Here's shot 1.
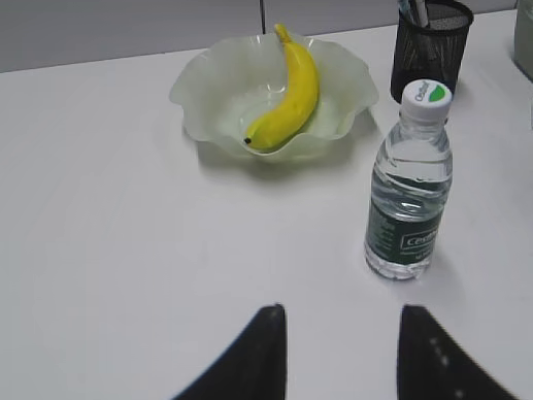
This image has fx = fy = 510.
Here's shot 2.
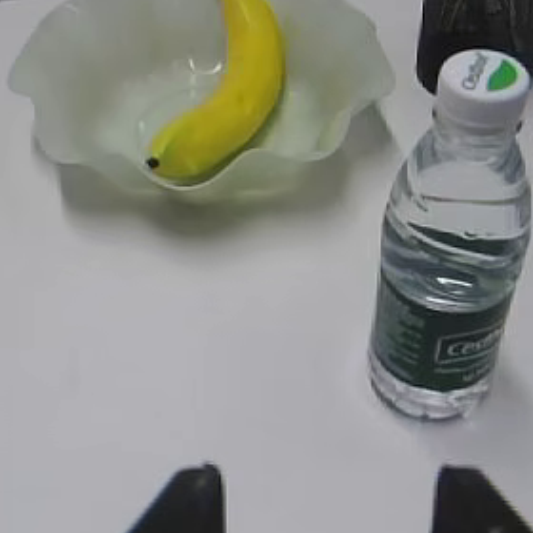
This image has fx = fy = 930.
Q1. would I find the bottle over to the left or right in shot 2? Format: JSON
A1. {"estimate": "right"}

